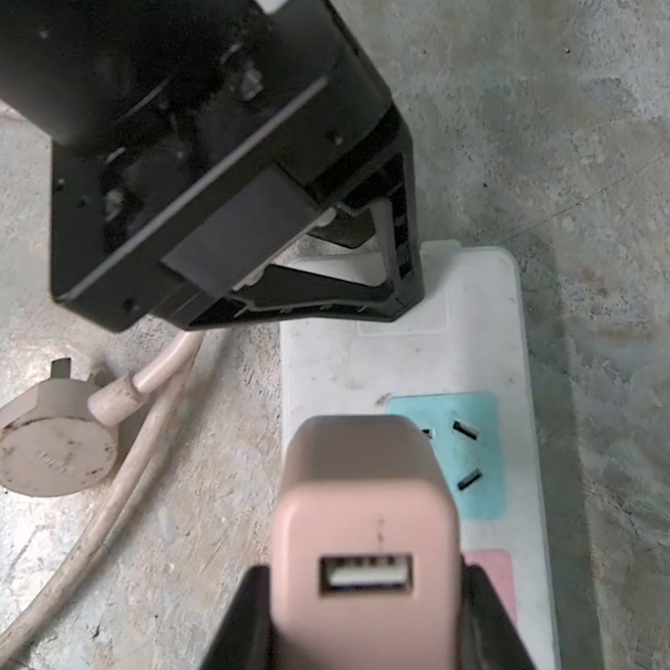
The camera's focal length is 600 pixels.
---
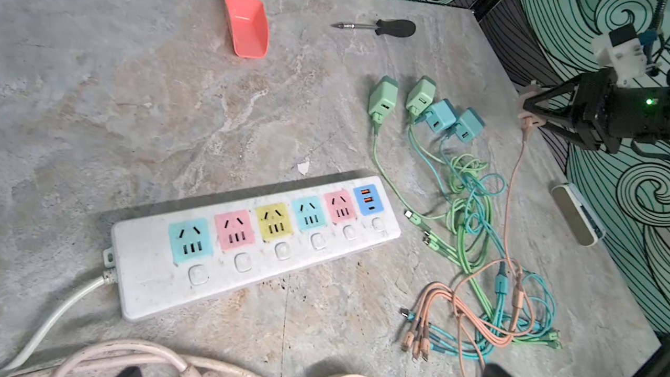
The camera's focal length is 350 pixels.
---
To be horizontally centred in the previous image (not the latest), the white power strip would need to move left.
